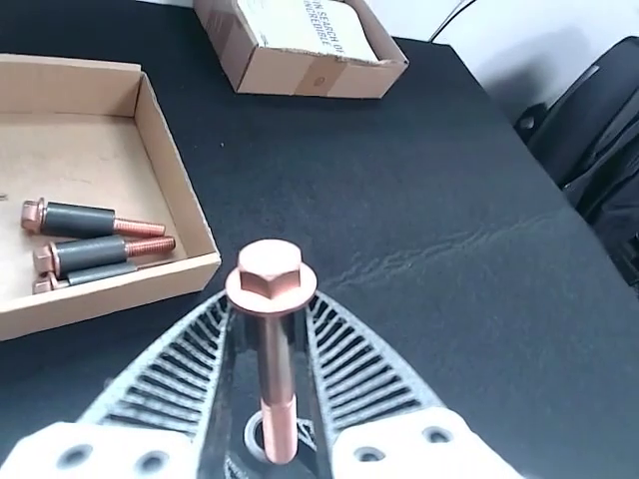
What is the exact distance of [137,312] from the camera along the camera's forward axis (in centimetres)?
23.7

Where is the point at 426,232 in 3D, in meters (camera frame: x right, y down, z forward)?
(0.102, -0.001, 0.392)

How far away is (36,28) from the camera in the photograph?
0.306 meters

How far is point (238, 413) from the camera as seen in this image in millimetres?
239

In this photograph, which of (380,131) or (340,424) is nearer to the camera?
(340,424)

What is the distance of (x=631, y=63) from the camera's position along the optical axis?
63.3cm

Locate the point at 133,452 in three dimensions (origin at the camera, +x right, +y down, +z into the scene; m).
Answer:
(-0.027, 0.034, 0.070)

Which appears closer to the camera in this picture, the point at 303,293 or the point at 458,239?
the point at 303,293

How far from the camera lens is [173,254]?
259mm

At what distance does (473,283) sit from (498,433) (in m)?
0.119

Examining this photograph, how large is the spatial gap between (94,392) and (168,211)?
0.344 feet

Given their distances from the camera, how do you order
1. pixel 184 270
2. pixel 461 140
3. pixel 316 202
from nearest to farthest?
pixel 184 270 → pixel 316 202 → pixel 461 140

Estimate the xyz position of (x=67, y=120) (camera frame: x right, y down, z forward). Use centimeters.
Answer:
(-14.4, -6.7, 27.1)

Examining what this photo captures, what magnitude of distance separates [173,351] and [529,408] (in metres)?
0.335

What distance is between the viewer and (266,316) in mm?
110

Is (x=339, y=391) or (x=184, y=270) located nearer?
(x=339, y=391)

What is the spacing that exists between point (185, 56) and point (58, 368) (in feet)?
0.818

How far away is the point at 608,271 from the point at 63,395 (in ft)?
1.769

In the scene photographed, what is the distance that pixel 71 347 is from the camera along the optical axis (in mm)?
218

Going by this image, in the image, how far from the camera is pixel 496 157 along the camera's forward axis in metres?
0.520

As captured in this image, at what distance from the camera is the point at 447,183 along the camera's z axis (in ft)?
1.460

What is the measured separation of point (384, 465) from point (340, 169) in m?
0.321

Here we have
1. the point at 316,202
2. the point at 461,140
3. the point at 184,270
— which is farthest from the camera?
the point at 461,140
